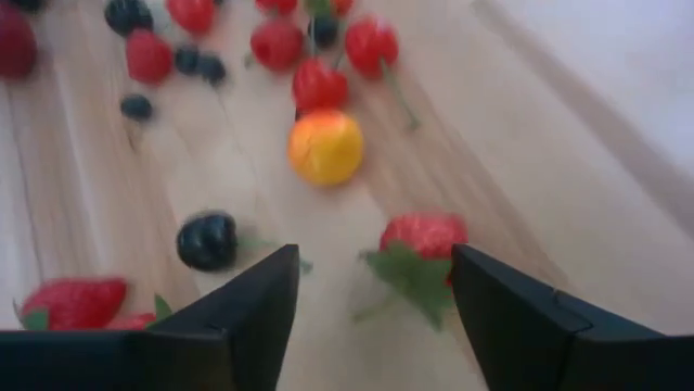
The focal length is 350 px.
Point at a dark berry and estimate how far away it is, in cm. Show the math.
Location: (206, 239)
Endpoints: (177, 241), (236, 241)
Span in the image = 236 - 177 = 59 px
Real span ≈ 2.4 cm
Depth = focal length * real span / span in the image = 350 * 2.4 / 59 = 14.2 cm
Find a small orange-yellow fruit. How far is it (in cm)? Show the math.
Location: (326, 140)
Endpoints: (325, 110), (325, 185)
Span in the image = 185 - 110 = 75 px
Real span ≈ 3.0 cm
Depth = focal length * real span / span in the image = 350 * 3.0 / 75 = 14.0 cm
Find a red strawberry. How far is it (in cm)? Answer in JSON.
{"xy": [80, 302], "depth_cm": 14.2}
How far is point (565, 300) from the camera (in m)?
0.07
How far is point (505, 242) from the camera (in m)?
0.13
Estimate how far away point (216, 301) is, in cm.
6.7
